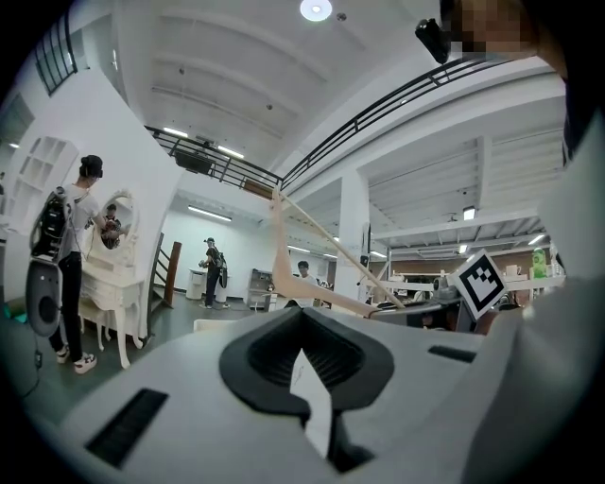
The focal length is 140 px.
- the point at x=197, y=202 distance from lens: 3.6 metres.
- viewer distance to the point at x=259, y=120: 4.2 metres.
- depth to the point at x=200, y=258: 3.6 metres.
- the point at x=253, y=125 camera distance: 4.4 metres.
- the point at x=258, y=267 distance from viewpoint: 4.6 metres.
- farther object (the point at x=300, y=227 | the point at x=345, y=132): The point at x=300, y=227.
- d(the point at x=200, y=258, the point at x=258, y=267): 1.8 metres.
